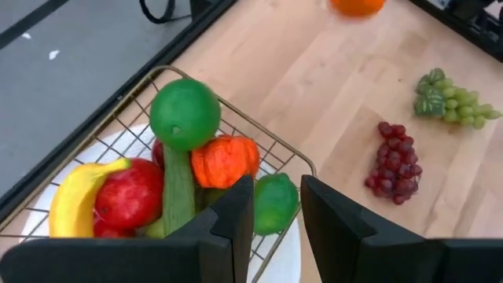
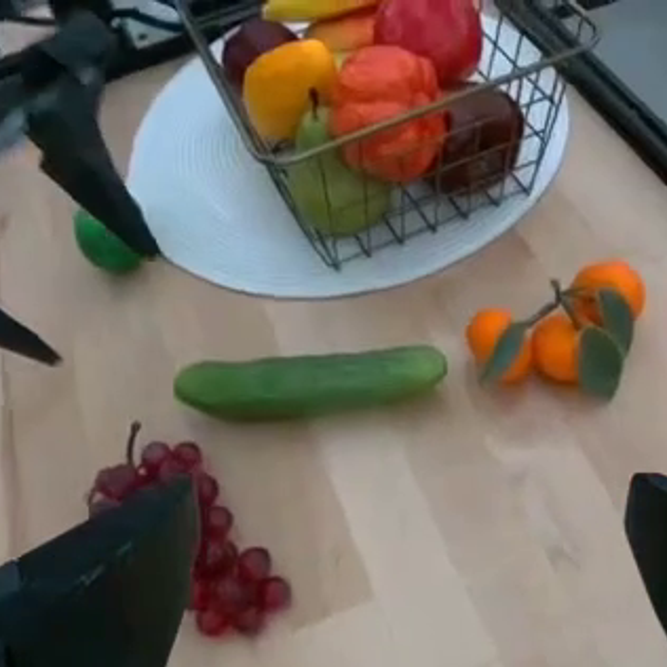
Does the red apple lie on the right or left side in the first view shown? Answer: Left.
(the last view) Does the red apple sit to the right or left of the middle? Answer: Right.
